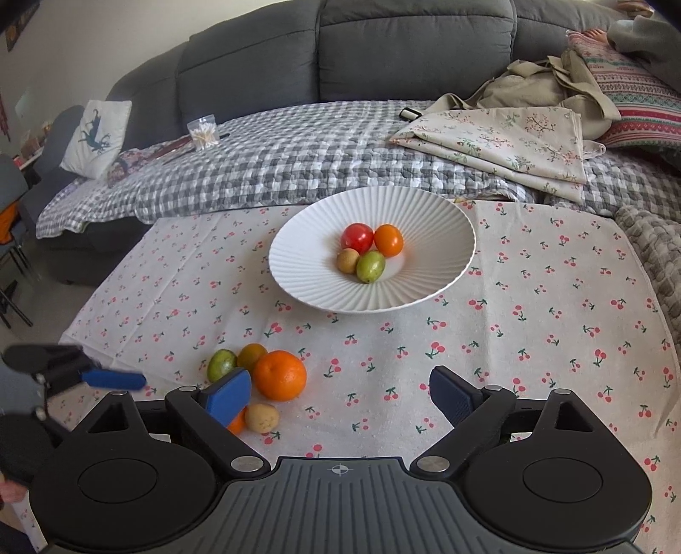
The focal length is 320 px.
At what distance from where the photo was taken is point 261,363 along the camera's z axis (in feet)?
0.786

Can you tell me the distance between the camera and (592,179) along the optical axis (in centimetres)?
33.3

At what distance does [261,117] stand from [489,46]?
2.183ft

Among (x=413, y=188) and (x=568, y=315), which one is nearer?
(x=568, y=315)

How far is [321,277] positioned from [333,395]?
12.4cm

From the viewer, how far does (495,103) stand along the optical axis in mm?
508

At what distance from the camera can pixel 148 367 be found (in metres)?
0.298

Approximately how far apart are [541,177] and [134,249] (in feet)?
2.266

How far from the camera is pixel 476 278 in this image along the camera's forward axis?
30.5cm

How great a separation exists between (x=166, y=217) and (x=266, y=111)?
53.3 cm

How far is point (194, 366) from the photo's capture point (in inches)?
11.38

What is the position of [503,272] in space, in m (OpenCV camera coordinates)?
(0.168, -0.023, 0.300)

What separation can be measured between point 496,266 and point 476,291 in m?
0.046

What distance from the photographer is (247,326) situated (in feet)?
1.027

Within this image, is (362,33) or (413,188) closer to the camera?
(413,188)

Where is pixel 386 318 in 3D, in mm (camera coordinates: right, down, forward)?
(41, 22, 291)

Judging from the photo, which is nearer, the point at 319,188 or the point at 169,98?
the point at 319,188

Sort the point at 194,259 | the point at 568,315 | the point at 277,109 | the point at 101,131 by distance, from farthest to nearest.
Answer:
the point at 101,131, the point at 277,109, the point at 194,259, the point at 568,315

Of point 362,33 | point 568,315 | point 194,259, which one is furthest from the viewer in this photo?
point 362,33

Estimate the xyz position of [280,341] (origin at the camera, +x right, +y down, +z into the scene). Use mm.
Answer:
(-58, 44, 293)

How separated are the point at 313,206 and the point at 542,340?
29.8cm

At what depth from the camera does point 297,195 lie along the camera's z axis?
461mm

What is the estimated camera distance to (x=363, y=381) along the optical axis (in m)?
0.248
